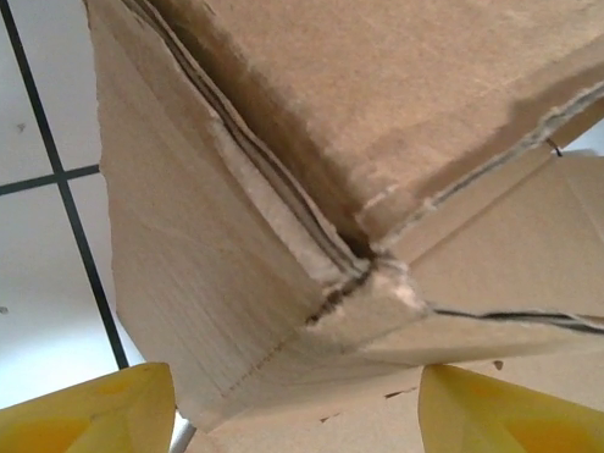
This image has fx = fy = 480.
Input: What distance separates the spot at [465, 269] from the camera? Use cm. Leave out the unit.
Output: 26.4
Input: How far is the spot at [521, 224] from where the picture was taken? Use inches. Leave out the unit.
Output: 11.5
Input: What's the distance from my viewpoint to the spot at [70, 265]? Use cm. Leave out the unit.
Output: 18.4
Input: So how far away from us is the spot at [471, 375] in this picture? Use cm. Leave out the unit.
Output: 8.6
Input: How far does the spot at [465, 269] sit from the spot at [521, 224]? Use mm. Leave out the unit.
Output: 57
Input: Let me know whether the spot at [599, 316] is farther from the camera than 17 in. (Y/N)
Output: N
